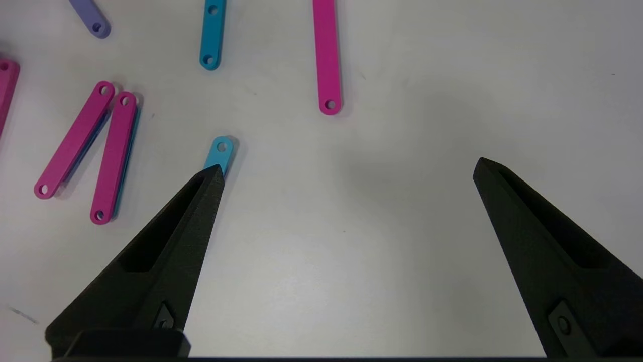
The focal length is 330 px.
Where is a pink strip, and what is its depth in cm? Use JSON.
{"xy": [77, 139], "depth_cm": 31.6}
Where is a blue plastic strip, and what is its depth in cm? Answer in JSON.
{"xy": [215, 31], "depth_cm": 31.6}
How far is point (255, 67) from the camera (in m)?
0.318
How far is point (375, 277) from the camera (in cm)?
29.1
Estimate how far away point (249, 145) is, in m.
0.312
